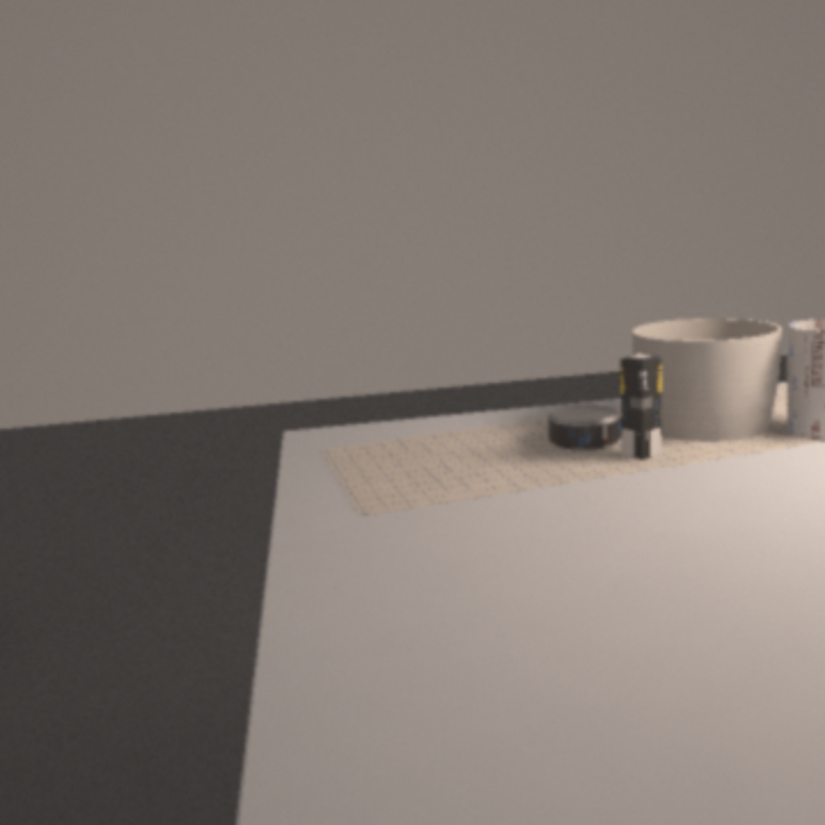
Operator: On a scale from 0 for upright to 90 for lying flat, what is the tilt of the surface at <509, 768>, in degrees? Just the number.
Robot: 90
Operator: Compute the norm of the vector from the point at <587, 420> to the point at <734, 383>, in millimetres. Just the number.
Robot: 164
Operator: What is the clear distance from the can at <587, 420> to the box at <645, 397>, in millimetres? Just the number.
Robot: 27
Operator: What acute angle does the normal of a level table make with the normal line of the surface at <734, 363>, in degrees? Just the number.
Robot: 89
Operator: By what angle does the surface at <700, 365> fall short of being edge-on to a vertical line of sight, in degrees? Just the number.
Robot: 1
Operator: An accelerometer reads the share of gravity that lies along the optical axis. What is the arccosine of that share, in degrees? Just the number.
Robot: 76
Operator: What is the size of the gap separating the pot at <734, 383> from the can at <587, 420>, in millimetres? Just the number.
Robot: 34
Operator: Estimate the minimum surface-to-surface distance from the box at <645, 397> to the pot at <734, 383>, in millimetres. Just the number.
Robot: 47
